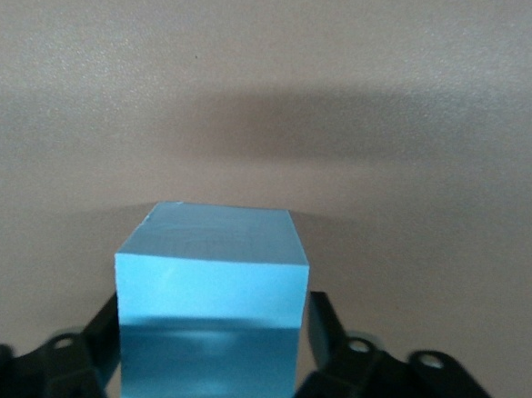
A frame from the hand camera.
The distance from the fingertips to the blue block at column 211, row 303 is 0.06 metres.
